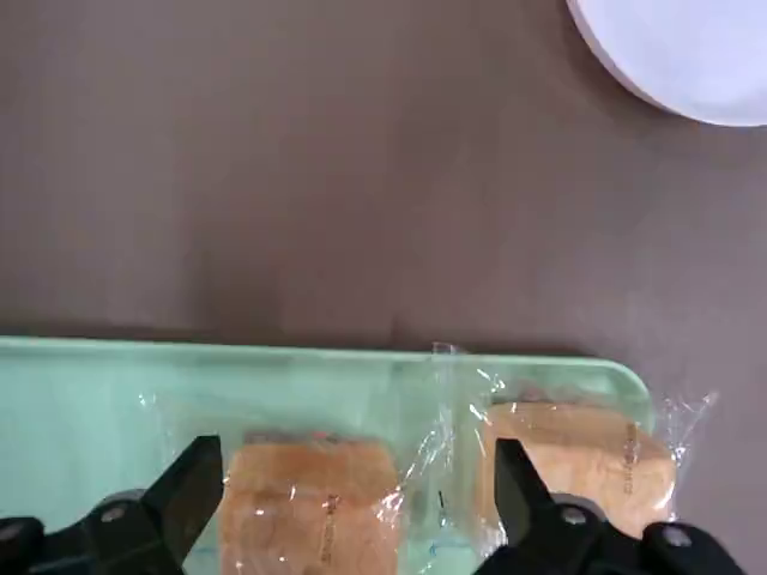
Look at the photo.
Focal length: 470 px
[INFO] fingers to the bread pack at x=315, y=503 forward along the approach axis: 1.6 cm
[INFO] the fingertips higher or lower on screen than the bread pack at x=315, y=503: higher
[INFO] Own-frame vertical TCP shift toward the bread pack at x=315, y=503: down
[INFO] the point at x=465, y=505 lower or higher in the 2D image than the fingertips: lower
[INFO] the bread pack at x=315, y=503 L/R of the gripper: left
